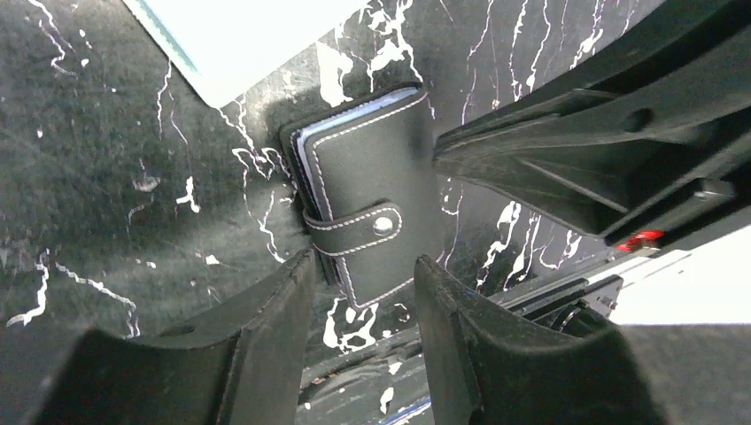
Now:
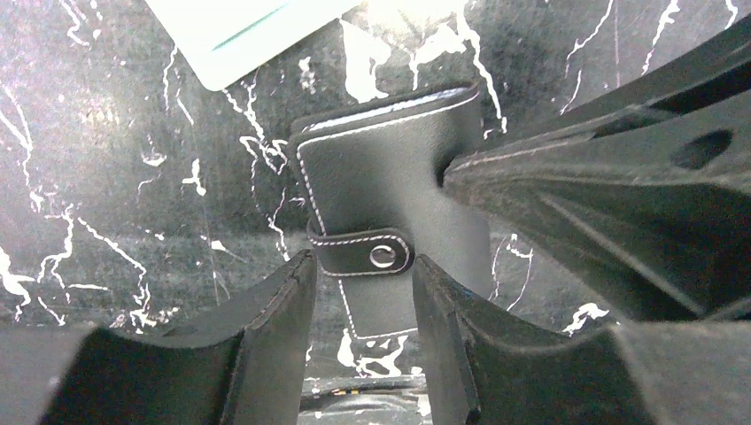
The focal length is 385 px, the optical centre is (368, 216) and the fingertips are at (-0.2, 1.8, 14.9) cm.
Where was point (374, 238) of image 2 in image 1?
[375, 212]
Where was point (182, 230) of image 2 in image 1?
[176, 252]
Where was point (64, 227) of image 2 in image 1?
[37, 279]
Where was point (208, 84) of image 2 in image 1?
[211, 103]
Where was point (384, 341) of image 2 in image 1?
[362, 312]
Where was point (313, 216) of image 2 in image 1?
[318, 207]
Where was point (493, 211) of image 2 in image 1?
[477, 176]
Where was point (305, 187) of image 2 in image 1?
[309, 182]
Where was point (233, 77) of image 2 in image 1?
[235, 94]
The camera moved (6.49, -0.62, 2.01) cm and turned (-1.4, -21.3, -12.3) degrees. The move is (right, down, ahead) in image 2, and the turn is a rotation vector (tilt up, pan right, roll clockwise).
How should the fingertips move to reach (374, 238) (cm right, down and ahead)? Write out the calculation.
In image 1: (375, 212)
Lens distortion: small
With the camera's turn undone = (375, 212) rotated by (1.4, 21.3, 12.3) degrees = (527, 220)
Parallax in x = 527 - 374 = 153 px
Pixels from centre = 527 - 368 = 159 px
Depth = (focal length * move right - pixels from centre * move ahead) / parallax = (385 * 6.49 - 159 * 2.01) / 153 = (2498.65 - 319.59) / 153 = 2179.06 / 153 = 14.2 cm
Right of the camera = (x - centre x) * depth / focal length = (374 - 368) * 14.2 / 385 = 0.2 cm
Down from the camera = (y - centre y) * depth / focal length = (238 - 216) * 14.2 / 385 = 0.8 cm
From the fingertips = (right, down, depth) - fingertips = (0.2, 0.8, 14.2) - (-0.2, 1.8, 14.9) = (0.4, -1.0, -0.7) cm
Would the fingertips close on that exact spot? maybe
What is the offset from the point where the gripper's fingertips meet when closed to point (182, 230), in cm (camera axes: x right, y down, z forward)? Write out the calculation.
In image 1: (176, 252)
Lens distortion: small
With the camera's turn undone = (176, 252) rotated by (1.4, 21.3, 12.3) degrees = (330, 216)
Parallax in x = 330 - 182 = 148 px
Pixels from centre = 330 - 368 = -38 px
Depth = (focal length * move right - pixels from centre * move ahead) / parallax = (385 * 6.49 - (-38) * 2.01) / 148 = (2498.65 - (-76.38)) / 148 = 2575.03 / 148 = 17.4 cm
Right of the camera = (x - centre x) * depth / focal length = (182 - 368) * 17.4 / 385 = -8.4 cm
Down from the camera = (y - centre y) * depth / focal length = (230 - 216) * 17.4 / 385 = 0.6 cm
From the fingertips = (right, down, depth) - fingertips = (-8.4, 0.6, 17.4) - (-0.2, 1.8, 14.9) = (-8.2, -1.2, 2.5) cm
Would the fingertips close on that exact spot? no
